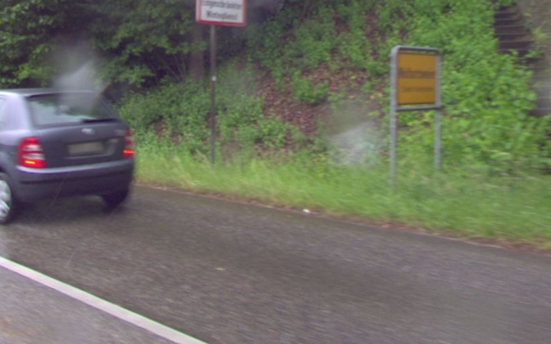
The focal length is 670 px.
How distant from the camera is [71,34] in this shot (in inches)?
625

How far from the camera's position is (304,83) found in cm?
1302

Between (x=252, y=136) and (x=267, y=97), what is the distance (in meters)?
1.83

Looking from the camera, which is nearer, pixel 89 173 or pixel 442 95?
pixel 89 173

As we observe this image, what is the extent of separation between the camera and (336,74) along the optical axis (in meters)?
13.6

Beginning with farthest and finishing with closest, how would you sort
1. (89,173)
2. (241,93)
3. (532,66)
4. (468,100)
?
(241,93) > (532,66) > (468,100) > (89,173)

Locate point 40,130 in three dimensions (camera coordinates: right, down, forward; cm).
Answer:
(-232, -39, 651)

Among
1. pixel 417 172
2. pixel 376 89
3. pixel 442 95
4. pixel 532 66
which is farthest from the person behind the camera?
pixel 376 89

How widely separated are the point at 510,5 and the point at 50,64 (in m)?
10.4

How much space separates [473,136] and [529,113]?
2.66ft

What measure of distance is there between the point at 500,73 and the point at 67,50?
9.98m

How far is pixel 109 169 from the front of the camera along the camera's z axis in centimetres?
663

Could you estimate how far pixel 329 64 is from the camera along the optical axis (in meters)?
14.0

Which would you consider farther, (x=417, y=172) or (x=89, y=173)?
(x=417, y=172)

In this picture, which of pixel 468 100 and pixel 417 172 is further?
pixel 468 100

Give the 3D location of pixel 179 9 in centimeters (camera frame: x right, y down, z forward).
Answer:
(-212, -347, 1443)

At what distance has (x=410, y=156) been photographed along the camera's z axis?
9469mm

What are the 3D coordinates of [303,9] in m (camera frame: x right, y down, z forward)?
(0.73, -4.11, 17.25)

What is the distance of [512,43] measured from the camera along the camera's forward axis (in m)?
11.9

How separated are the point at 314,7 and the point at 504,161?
9513mm

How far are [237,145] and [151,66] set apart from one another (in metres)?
4.44

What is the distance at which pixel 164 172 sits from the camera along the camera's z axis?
22.4 feet

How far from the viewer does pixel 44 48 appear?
14.8m
